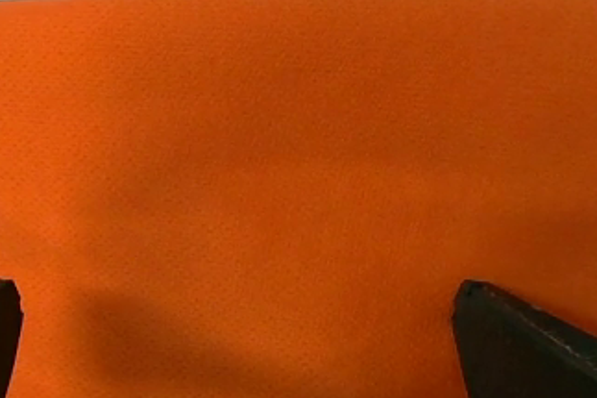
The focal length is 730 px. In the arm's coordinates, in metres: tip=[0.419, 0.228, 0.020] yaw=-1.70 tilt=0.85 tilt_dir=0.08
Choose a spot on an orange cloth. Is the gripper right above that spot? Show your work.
Orange cloth: pixel (235, 193)
Going straight down, the gripper lands at: (236, 293)
Gap right in the picture ≈ 0.000 m
Gap up in the picture ≈ 0.021 m
Picture right, in the arm's axes = (cos(yaw), sin(yaw)) = (cos(-1.70), sin(-1.70)) = (-0.129, -0.992)
Picture up, in the arm's axes = (-sin(yaw), cos(yaw)) = (0.992, -0.129)
Move = gap right · picture right + gap up · picture up = 0.000 · (-0.129, -0.992) + 0.021 · (0.992, -0.129) = (0.021, -0.003) m
Goal = tip + move = (0.419, 0.228) + (0.021, -0.003) = (0.440, 0.225) m
Length of the move = √(0.021² + (-0.003)²) = 0.021 m
Lined up (within 0.02 m)? 0.021 ≥ 0.02, so no
